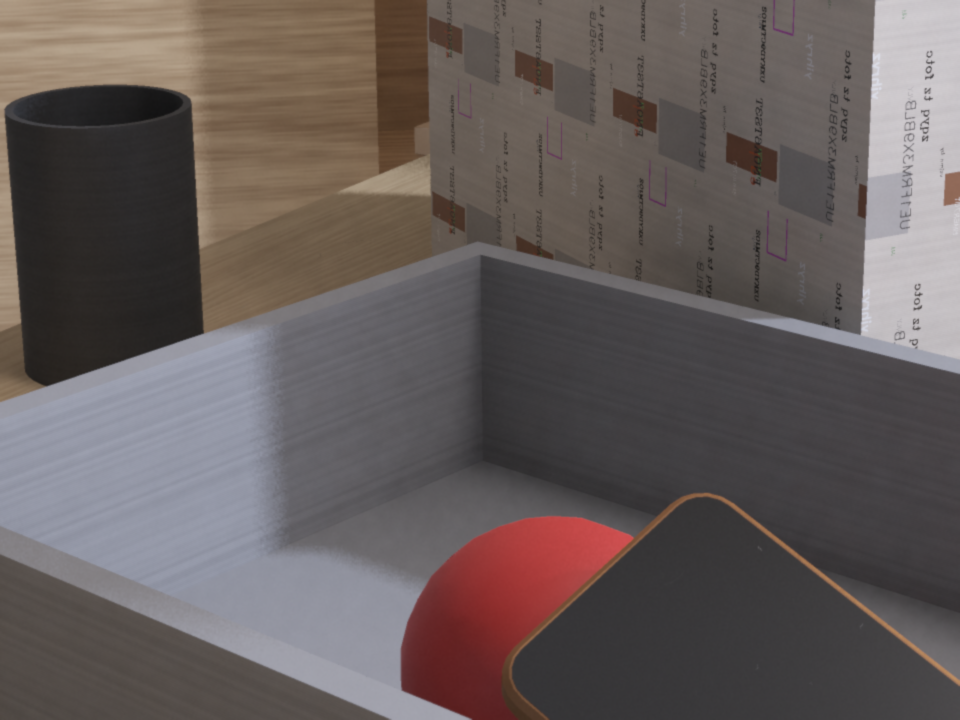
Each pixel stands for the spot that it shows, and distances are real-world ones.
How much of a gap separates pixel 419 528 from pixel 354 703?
265 millimetres

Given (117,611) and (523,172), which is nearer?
(117,611)

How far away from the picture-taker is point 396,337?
76.5 centimetres

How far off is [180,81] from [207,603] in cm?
163.6

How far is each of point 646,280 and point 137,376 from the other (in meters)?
0.22

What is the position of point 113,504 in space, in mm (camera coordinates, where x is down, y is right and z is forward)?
(41, -104, 689)

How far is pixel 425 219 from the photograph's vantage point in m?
1.09

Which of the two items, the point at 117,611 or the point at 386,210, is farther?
the point at 386,210

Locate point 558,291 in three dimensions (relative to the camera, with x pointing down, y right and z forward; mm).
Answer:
(-22, 25, 769)

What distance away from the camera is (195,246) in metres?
0.90

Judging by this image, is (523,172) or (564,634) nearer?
(564,634)

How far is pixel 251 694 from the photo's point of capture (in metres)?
0.52

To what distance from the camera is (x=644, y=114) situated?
816 millimetres

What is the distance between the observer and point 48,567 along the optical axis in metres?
0.56

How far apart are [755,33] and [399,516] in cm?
18.7

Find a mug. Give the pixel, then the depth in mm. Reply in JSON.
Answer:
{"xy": [103, 225], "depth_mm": 865}

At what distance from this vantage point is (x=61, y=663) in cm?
56.2

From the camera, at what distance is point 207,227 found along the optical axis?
7.701 feet
